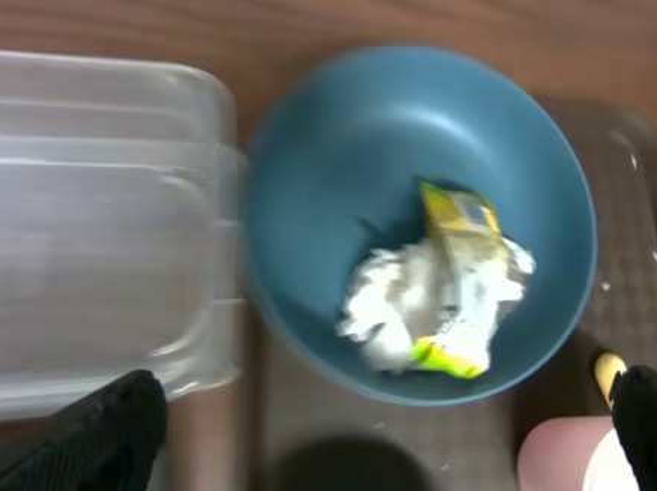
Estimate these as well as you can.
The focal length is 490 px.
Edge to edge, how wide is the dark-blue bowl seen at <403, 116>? 20 cm
